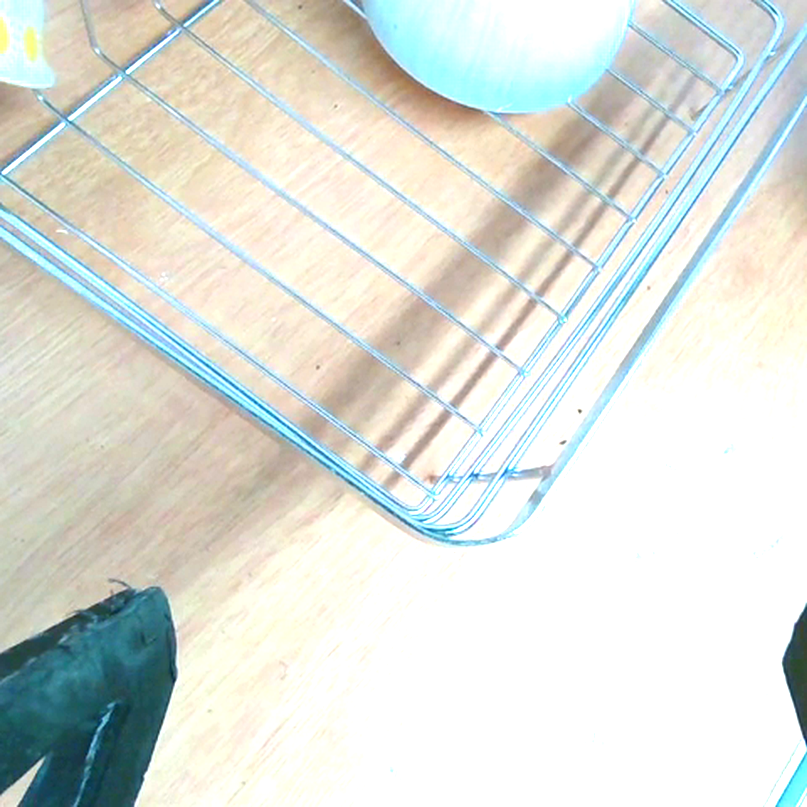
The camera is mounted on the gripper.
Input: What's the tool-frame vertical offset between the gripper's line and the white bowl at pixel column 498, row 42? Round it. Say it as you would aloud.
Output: Nine centimetres up
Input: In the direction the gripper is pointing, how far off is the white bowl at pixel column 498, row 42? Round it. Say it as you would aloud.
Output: Twenty-two centimetres
